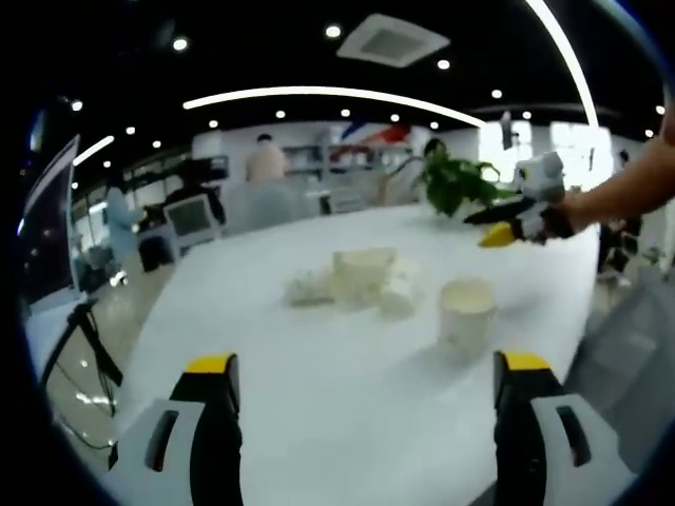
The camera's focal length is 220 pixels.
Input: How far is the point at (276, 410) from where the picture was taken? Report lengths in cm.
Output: 19.3
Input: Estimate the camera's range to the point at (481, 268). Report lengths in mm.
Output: 489
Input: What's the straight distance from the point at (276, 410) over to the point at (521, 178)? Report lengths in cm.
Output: 45.7
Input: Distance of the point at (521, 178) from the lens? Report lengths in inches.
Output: 10.6
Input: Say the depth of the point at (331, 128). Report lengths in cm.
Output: 482.9
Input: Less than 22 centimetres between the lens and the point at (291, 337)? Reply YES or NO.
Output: NO.
